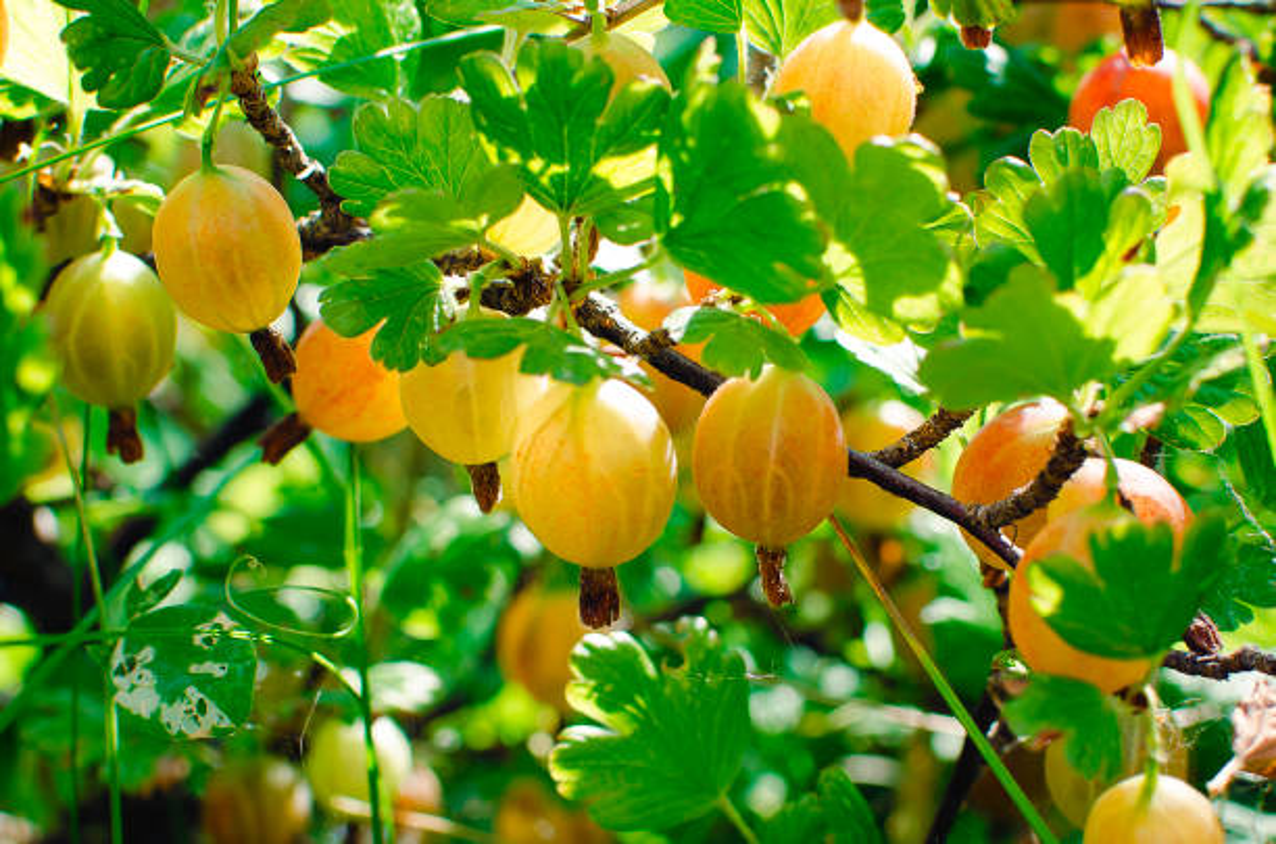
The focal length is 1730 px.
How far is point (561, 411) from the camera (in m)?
0.204
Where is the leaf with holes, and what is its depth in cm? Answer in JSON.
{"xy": [184, 672], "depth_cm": 23.9}
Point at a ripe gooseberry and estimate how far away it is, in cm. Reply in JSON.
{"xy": [595, 484], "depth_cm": 20.2}
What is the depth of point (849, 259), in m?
0.195
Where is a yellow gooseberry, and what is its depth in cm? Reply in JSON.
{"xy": [770, 457], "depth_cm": 20.9}
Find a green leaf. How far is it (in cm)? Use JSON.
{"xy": [734, 196], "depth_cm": 18.6}
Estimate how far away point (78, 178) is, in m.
0.271
